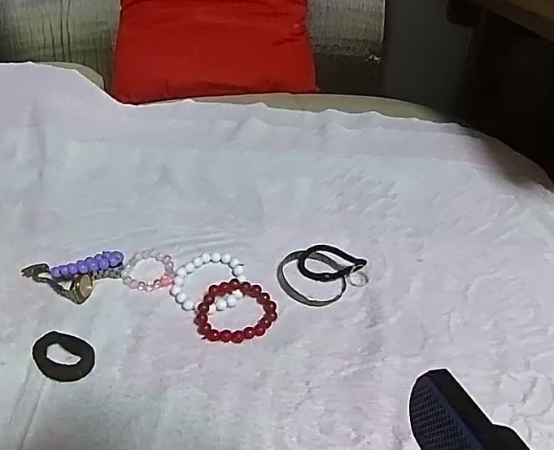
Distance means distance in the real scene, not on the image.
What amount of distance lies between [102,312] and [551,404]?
1.224 ft

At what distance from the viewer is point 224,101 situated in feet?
2.871

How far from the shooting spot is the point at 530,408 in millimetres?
330

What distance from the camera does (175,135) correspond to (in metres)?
0.683

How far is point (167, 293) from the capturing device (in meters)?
0.416

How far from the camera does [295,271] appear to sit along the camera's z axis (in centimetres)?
44.9

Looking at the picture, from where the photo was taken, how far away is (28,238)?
0.473 metres

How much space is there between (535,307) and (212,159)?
1.349ft

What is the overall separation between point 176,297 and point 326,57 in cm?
88.6

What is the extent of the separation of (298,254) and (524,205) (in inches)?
11.92

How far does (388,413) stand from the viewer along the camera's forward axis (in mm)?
328

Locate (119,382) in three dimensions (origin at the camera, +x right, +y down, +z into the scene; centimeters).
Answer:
(-11.2, 11.5, 33.7)

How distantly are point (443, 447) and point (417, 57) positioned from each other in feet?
3.876

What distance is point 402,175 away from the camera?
0.600 meters

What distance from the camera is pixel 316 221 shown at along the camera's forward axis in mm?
512

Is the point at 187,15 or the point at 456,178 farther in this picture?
the point at 187,15

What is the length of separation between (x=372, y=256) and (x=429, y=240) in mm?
71

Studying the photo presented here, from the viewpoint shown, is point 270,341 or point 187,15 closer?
point 270,341

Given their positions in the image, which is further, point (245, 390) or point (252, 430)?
point (245, 390)

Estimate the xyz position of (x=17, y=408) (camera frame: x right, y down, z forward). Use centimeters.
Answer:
(-18.3, 13.5, 30.9)

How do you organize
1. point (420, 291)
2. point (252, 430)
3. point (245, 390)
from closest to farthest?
point (252, 430) < point (245, 390) < point (420, 291)

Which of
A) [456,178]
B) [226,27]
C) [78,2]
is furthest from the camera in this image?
[78,2]

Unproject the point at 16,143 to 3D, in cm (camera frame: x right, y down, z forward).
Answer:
(-37.8, -12.1, 65.7)
